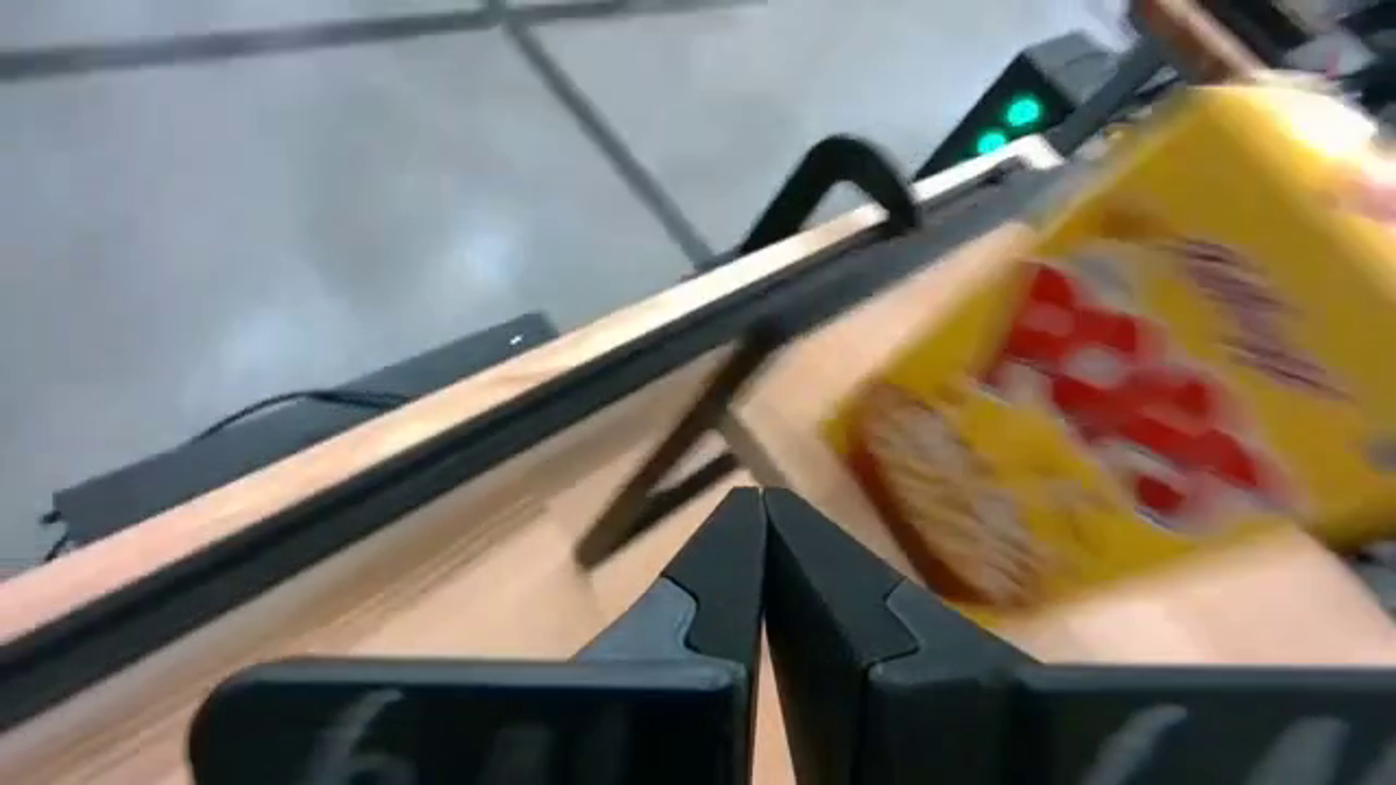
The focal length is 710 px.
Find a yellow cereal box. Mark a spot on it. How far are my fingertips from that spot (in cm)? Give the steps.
Where the fingertips would meet: at (768, 522), depth ≈ 11.0 cm
Yellow cereal box: at (1130, 413), depth ≈ 14.2 cm
Ahead = object depth − fingertip depth = 14.2 − 11.0 = 3.2 cm
Right of the fingertips ≈ 7.7 cm
Down from the fingertips ≈ -1.6 cm
Total distance = √(ahead² + right² + down²) = √(3.2² + 7.7² + (-1.6)²) = 8.5 cm
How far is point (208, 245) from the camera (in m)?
1.197
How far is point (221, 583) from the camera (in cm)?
25.3
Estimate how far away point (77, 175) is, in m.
1.169
